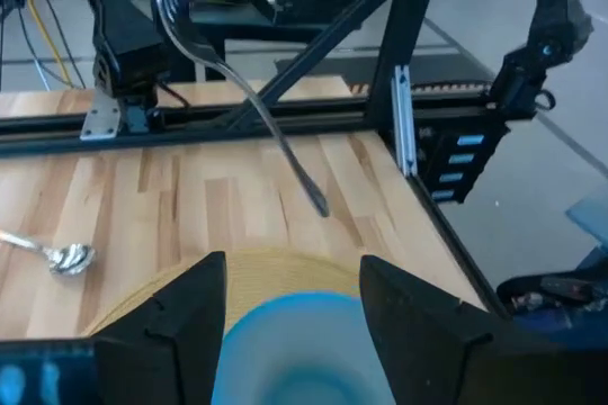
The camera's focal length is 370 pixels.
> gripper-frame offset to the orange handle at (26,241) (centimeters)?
27.7 centimeters to the left, 12.0 centimeters down, 26.9 centimeters forward
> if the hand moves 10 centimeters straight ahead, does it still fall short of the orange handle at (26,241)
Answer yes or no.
yes
